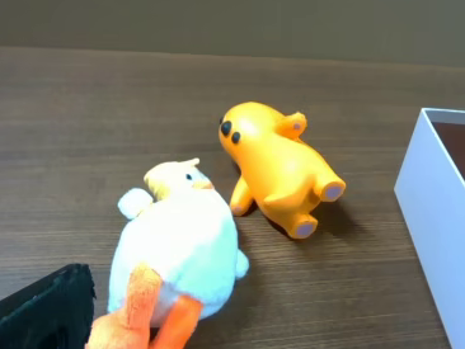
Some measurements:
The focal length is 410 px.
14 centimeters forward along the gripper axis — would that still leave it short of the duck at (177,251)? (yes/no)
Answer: no
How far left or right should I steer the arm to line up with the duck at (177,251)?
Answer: That's 62 millimeters to the left.
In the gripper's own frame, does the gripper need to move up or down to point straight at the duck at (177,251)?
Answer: The gripper should go down.
